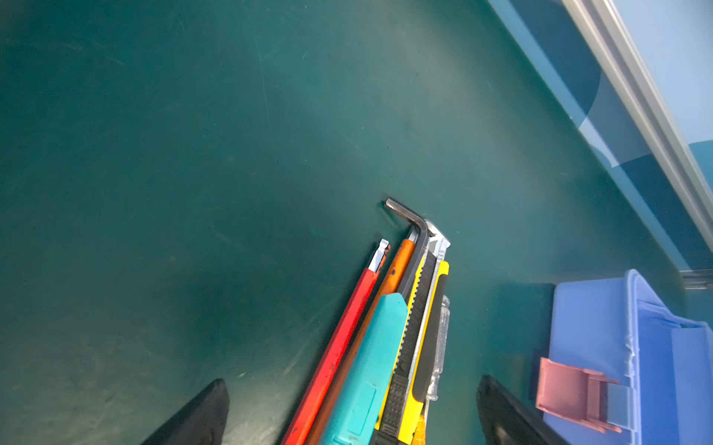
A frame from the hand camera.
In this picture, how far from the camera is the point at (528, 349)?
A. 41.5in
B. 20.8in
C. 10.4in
C
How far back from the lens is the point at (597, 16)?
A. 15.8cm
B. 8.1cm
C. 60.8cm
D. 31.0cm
D
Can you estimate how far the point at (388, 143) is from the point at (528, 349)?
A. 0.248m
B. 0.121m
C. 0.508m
A
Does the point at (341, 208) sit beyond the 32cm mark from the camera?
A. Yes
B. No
B
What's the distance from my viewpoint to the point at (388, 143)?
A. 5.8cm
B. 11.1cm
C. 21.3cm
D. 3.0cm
C
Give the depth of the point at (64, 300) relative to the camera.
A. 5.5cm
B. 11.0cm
B
